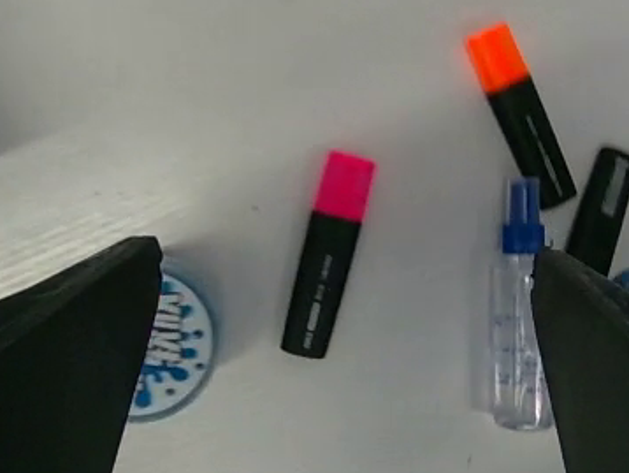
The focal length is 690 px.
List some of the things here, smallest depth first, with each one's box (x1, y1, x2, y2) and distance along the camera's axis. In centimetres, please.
blue and white container: [128, 260, 218, 422], 28.0 cm
pink and black highlighter: [281, 151, 376, 359], 34.8 cm
clear spray bottle: [490, 178, 552, 431], 35.6 cm
orange and black highlighter: [466, 23, 576, 209], 37.1 cm

